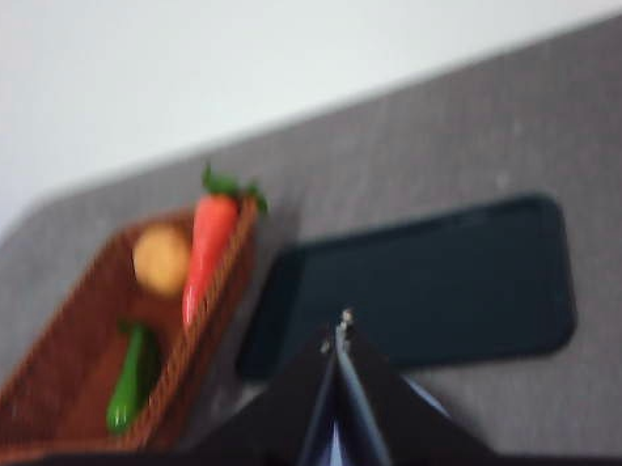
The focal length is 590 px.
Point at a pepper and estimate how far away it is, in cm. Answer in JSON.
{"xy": [132, 377], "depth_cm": 48.0}
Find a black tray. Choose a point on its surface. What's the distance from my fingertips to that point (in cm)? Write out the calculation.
Where the fingertips would meet: at (341, 367), depth ≈ 12.3 cm
Black tray: at (431, 287), depth ≈ 46.3 cm
Ahead = object depth − fingertip depth = 46.3 − 12.3 = 34.0 cm
Right of the fingertips ≈ 7.4 cm
Down from the fingertips ≈ 1.9 cm
Distance = √(ahead² + right² + down²) = √(34.0² + 7.4² + 1.9²) = 34.8 cm
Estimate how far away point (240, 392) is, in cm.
47.3
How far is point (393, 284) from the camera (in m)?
0.484
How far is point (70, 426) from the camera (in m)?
0.518
